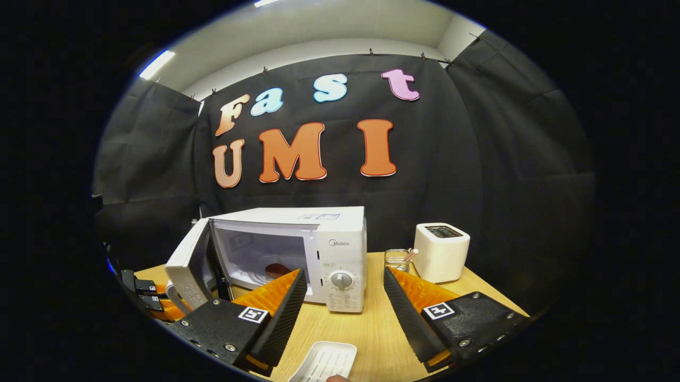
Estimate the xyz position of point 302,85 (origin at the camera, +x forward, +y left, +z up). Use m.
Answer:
(0.726, 0.215, 0.688)

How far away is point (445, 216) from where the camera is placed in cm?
65.3

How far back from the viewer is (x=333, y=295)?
270 millimetres

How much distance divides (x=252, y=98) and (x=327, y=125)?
59.1cm

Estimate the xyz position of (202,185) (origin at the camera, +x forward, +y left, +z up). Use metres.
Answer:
(0.851, 0.935, 0.075)

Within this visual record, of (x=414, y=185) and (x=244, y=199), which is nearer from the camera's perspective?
(x=414, y=185)

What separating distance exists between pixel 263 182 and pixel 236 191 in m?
0.20

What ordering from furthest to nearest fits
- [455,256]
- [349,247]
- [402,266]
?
1. [402,266]
2. [455,256]
3. [349,247]

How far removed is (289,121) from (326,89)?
0.892 ft

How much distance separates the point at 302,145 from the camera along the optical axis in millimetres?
722

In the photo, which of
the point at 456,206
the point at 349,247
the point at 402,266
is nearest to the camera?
the point at 349,247

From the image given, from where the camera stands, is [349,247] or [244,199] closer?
[349,247]

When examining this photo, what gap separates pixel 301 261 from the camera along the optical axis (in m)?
0.49

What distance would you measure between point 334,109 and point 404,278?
0.80 m

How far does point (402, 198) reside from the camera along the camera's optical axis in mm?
683

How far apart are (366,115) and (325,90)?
0.27 m

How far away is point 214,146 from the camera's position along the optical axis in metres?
0.82

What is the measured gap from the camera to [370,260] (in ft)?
1.88

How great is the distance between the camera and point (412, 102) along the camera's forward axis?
0.66m

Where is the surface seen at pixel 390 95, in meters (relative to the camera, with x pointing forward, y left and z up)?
(0.665, -0.237, 0.550)

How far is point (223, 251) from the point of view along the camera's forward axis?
374mm

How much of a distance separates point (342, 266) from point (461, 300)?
22.3 cm

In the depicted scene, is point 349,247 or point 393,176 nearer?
point 349,247
